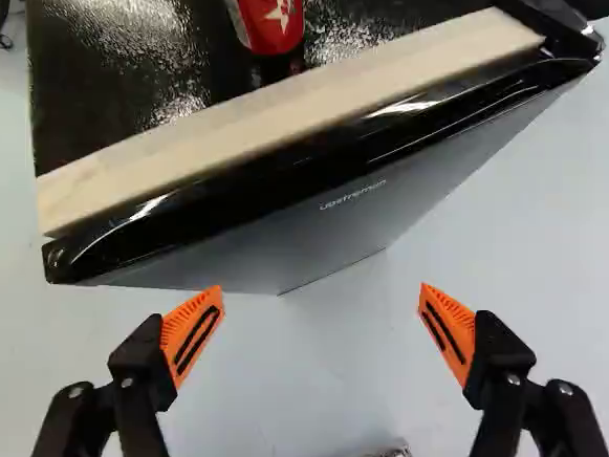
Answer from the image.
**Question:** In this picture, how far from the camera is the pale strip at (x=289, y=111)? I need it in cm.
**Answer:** 19.6

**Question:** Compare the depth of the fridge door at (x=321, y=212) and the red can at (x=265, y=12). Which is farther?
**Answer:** fridge door

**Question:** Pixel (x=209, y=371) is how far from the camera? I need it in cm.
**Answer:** 86.4

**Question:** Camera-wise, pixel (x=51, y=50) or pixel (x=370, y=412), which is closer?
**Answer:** pixel (x=51, y=50)

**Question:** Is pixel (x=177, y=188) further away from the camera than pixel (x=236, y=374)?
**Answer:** no

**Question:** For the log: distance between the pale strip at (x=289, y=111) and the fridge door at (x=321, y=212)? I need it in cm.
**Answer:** 9.4

